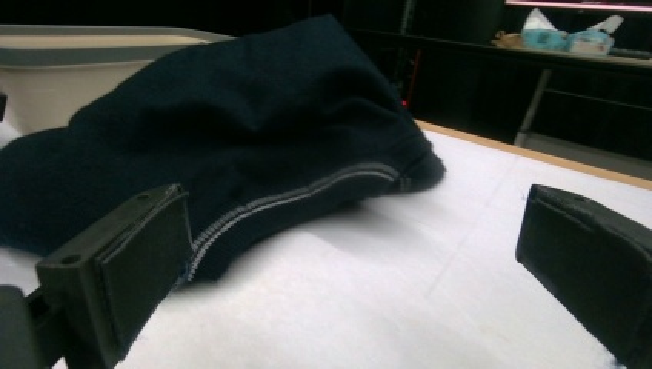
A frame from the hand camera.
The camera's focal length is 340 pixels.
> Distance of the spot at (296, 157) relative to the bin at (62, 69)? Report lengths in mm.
~242mm
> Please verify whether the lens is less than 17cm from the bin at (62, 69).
No.
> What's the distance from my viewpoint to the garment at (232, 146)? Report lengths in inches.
It's 8.5in away.
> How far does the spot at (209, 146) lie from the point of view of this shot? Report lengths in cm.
About 21.1cm.
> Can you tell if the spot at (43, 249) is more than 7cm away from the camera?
Yes.
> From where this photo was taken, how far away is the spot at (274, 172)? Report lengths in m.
0.216m.
